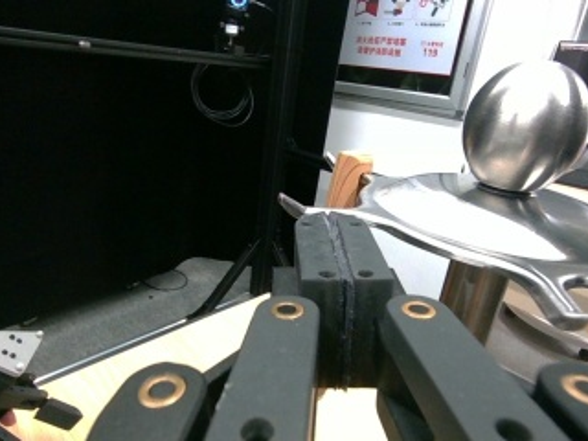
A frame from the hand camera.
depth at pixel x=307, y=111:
1.50 meters.
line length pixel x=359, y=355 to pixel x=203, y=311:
1.67 meters.
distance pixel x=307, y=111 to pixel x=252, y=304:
0.95 meters.
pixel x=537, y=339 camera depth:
1.73 meters.
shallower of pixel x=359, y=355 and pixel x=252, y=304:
Pixel x=359, y=355.
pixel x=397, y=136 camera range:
1.56 meters.
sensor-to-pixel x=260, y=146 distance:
1.76 meters.
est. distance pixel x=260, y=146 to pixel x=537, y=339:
1.48 meters.
